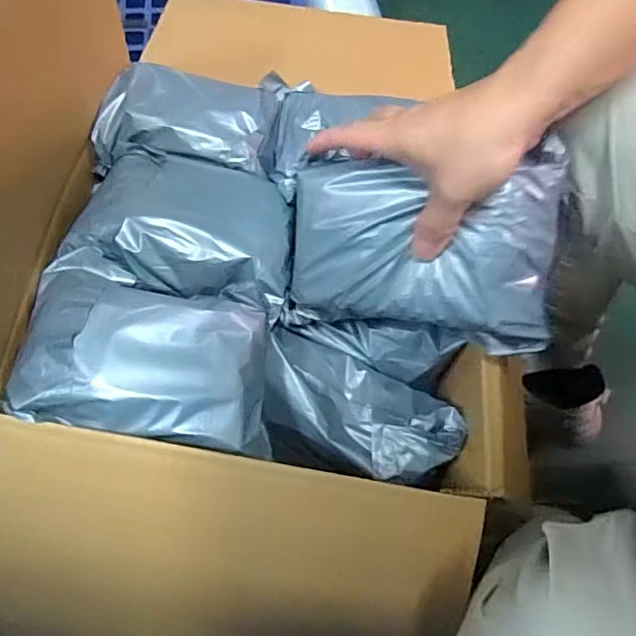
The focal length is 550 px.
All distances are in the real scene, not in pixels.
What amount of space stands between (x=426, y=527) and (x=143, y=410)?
20.2 cm

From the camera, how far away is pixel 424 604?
0.40m

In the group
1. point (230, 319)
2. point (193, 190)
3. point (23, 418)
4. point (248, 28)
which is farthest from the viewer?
point (248, 28)

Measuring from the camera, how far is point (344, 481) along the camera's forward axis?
37.3cm

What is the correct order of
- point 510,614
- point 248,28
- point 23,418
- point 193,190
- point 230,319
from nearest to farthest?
1. point 510,614
2. point 23,418
3. point 230,319
4. point 193,190
5. point 248,28

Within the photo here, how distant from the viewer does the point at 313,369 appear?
1.532 feet

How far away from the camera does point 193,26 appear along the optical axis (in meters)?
0.58

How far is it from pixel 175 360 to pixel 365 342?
167 mm

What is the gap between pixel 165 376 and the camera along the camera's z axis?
0.38 m

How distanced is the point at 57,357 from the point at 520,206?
0.33 m

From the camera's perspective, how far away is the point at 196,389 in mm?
383

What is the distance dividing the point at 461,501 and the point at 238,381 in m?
0.17

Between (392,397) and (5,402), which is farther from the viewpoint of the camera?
(392,397)

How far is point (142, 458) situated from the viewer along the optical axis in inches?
14.35

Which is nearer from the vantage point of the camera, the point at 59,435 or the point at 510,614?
the point at 510,614

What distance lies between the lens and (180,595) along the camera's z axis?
38.2 centimetres

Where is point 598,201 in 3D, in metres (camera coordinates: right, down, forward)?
(0.197, -0.085, 0.404)

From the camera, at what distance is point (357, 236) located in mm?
405

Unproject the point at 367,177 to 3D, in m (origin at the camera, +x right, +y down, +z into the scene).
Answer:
(0.035, -0.103, 0.397)

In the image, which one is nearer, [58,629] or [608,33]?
[608,33]

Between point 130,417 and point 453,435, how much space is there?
237 millimetres

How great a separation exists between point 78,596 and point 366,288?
11.40 inches

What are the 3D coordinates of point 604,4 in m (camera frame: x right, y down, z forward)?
(0.154, -0.171, 0.296)
